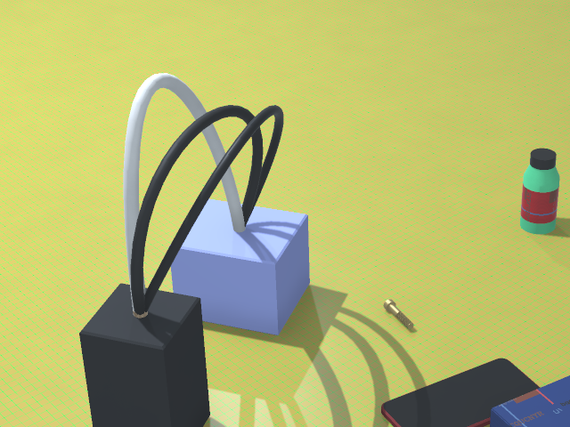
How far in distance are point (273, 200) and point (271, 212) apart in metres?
0.209

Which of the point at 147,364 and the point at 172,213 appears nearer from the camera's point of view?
the point at 147,364

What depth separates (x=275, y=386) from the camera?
1290mm

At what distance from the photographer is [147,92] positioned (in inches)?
43.41

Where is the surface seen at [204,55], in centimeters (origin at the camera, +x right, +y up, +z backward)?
(-12.8, 25.0, -200.4)

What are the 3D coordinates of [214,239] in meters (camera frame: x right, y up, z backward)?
(-0.076, -0.028, -1.357)

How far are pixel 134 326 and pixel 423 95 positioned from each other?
0.836m

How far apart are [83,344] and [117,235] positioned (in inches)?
16.44

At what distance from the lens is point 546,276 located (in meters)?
1.444

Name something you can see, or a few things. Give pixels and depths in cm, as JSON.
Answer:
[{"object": "phone", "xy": [460, 398], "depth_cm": 125.2}]

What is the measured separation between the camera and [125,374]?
114.5 centimetres

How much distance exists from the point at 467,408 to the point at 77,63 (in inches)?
39.54

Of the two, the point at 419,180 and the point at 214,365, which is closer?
the point at 214,365

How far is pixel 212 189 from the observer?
3.622ft

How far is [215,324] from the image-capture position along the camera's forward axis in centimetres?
138.6

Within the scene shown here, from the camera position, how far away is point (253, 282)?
1336mm

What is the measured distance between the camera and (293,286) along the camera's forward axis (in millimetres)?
1387

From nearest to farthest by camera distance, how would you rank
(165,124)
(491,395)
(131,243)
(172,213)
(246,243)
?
1. (131,243)
2. (491,395)
3. (246,243)
4. (172,213)
5. (165,124)
